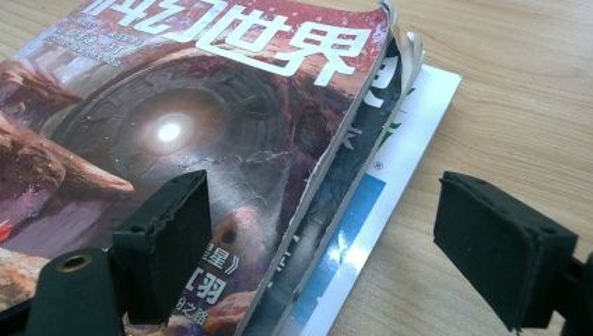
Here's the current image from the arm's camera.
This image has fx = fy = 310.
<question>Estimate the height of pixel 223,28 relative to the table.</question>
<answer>Its height is 3.3 centimetres.</answer>
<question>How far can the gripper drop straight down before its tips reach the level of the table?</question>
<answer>The tips are 3.0 centimetres up.</answer>
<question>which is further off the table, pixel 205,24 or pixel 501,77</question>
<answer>Pixel 205,24 is higher.</answer>
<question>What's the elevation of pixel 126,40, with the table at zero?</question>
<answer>Its height is 3.3 centimetres.</answer>
